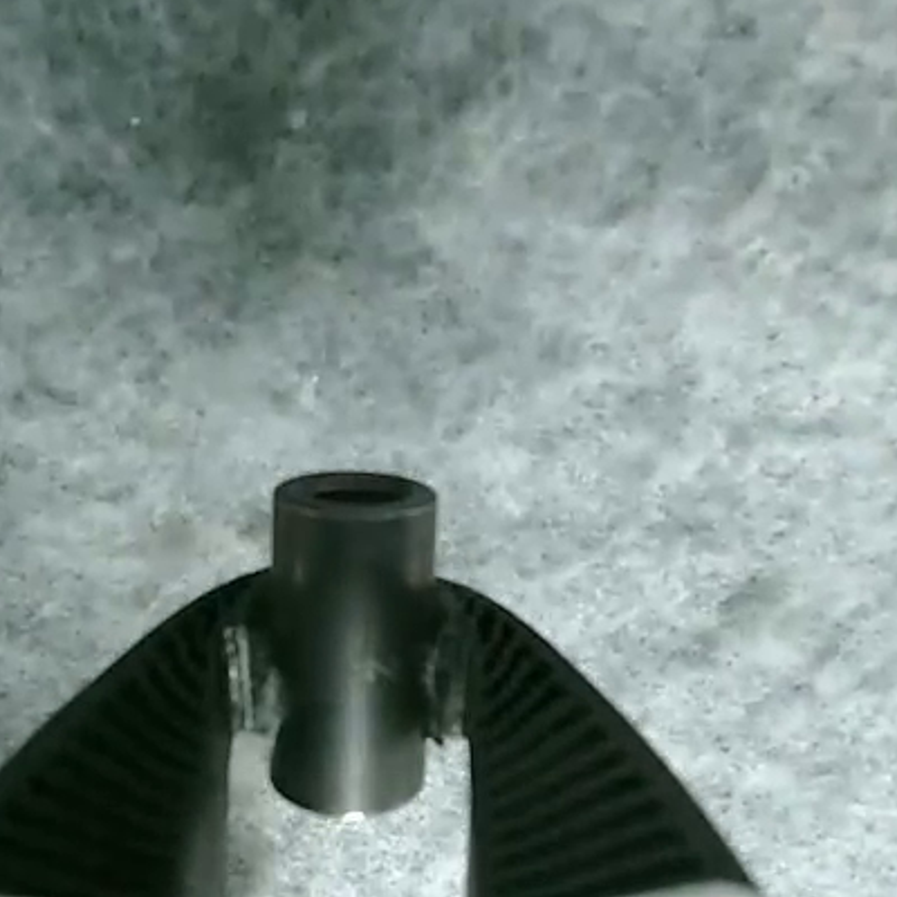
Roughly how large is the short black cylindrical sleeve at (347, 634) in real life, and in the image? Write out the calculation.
Physical size: about 3.8 cm
Endpoints: (347, 474), (347, 812)
Size in the image = 812 - 474 = 338 px
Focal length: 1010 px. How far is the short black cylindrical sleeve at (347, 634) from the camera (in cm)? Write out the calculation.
Depth = focal length * physical size / size in the image = 1010 * 3.8 / 338 = 11.4 cm
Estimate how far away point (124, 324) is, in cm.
16.9
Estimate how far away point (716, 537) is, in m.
0.186
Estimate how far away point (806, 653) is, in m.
0.195
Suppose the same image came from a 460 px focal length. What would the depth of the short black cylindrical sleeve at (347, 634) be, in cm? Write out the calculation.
Depth = focal length * physical size / size in the image = 460 * 3.8 / 338 = 5.2 cm
